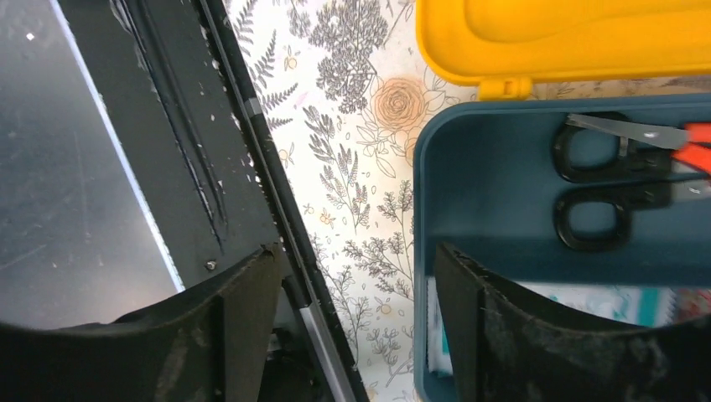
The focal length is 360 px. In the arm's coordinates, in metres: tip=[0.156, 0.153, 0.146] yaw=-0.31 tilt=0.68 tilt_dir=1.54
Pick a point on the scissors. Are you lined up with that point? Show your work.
Scissors: at (655, 162)
Going straight down, the gripper lands at: (399, 186)
Error right in the image ≈ 0.122 m
Error up in the image ≈ 0.033 m
Image right, in the arm's axes = (cos(yaw), sin(yaw)) = (cos(-0.31), sin(-0.31)) = (0.952, -0.305)
Image up, in the arm's axes = (-sin(yaw), cos(yaw)) = (0.305, 0.952)
Move = error right · image right + error up · image up = 0.122 · (0.952, -0.305) + 0.033 · (0.305, 0.952) = (0.126, -0.006) m
Target = tip + move = (0.156, 0.153) + (0.126, -0.006) = (0.282, 0.147) m
Distance to move = √(0.126² + (-0.006)²) = 0.126 m
Lined up (within 0.02 m)? 0.126 ≥ 0.02, so no
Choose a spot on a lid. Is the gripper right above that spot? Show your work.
Lid: at (578, 37)
Going straight down, the gripper lands at: (399, 186)
Error right in the image ≈ 0.089 m
Error up in the image ≈ 0.086 m
Image right, in the arm's axes = (cos(yaw), sin(yaw)) = (cos(-0.31), sin(-0.31)) = (0.952, -0.305)
Image up, in the arm's axes = (-sin(yaw), cos(yaw)) = (0.305, 0.952)
Move = error right · image right + error up · image up = 0.089 · (0.952, -0.305) + 0.086 · (0.305, 0.952) = (0.111, 0.055) m
Target = tip + move = (0.156, 0.153) + (0.111, 0.055) = (0.267, 0.208) m
Distance to move = √(0.111² + 0.055²) = 0.124 m
Lined up (within 0.02 m)? 0.124 ≥ 0.02, so no
